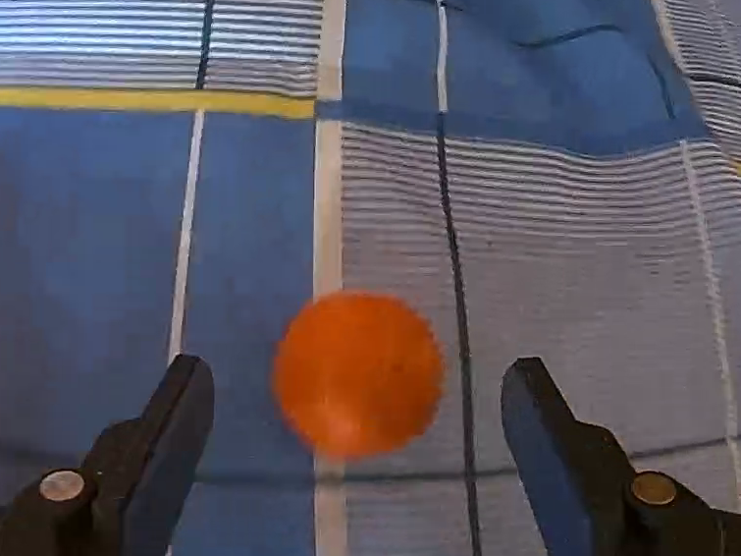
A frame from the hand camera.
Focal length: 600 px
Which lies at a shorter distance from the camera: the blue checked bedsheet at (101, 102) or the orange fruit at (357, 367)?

The orange fruit is closer.

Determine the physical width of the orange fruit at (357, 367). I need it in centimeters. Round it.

Something like 4 cm.

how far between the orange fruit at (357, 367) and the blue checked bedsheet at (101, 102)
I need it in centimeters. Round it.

Best guess: 12 cm.

